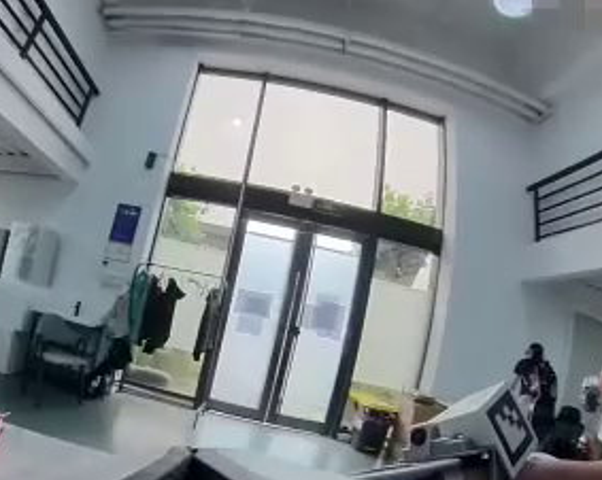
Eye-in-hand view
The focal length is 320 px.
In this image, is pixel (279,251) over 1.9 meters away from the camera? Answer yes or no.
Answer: yes
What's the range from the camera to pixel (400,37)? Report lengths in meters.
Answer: 4.169 meters
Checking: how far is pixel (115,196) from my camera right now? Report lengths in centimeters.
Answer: 330.3 centimeters
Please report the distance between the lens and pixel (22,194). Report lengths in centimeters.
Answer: 301.4 centimeters
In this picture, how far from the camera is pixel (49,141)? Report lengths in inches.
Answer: 100.1 inches
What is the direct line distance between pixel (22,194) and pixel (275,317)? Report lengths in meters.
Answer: 3.539 meters
